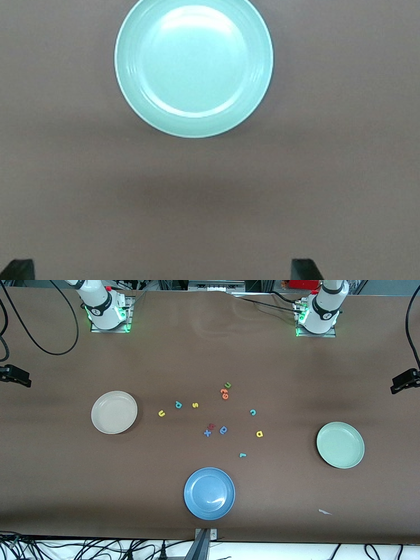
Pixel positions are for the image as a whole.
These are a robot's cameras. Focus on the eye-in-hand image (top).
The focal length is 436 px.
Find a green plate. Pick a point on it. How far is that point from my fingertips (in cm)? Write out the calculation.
Where the fingertips would meet: pixel (164, 268), depth ≈ 16.4 cm
Green plate: pixel (195, 60), depth ≈ 56.2 cm
Forward = object depth - fingertip depth = 56.2 - 16.4 = 39.8 cm
Right of the fingertips ≈ 1.5 cm
Down from the fingertips ≈ -12.0 cm
Straight-line distance = √(forward² + right² + down²) = √(39.8² + 1.5² + (-12.0)²) = 41.6 cm
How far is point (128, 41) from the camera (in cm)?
55.0
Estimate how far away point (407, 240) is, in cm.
59.7
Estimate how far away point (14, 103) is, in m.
0.583
